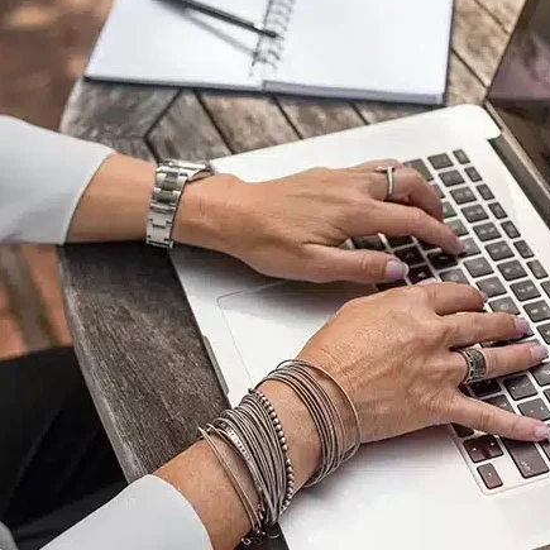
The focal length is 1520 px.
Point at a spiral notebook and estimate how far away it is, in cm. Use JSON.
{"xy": [307, 15], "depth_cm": 125.5}
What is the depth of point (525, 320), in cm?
104.8
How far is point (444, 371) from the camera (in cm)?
100.6
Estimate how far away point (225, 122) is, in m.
1.18
